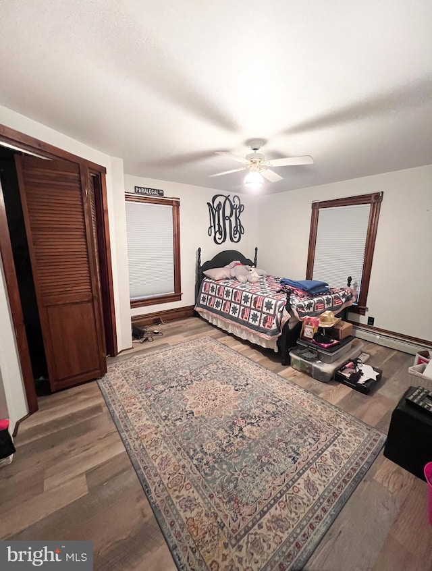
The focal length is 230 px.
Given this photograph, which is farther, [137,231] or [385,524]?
[137,231]

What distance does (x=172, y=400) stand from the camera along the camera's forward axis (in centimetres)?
210

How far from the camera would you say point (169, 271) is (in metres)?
4.07

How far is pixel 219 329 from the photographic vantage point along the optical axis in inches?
151

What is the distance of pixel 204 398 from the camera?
213 centimetres

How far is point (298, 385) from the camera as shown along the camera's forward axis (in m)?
2.36

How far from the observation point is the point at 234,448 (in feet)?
5.36

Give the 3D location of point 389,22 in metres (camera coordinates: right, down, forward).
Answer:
(0.78, -1.17, 1.01)

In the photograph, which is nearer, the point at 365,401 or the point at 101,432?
the point at 101,432

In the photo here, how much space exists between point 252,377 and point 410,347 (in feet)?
7.53

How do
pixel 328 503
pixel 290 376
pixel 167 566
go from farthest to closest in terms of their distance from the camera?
1. pixel 290 376
2. pixel 328 503
3. pixel 167 566

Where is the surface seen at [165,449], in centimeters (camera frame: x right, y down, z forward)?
(-37, 117, 162)

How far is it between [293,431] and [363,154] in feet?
9.49

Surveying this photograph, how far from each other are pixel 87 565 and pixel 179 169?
11.8 ft

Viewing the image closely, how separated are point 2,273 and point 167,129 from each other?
175cm

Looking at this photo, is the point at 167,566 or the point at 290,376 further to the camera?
the point at 290,376

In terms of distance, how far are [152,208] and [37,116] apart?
6.41 feet

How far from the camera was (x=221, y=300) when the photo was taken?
3.68 meters

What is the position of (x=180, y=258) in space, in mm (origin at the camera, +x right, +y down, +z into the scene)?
(-648, -487, 4133)

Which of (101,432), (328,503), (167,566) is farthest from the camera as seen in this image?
(101,432)

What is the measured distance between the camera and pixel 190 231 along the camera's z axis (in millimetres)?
4152

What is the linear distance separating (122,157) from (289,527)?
351cm

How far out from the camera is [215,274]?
4.11 metres
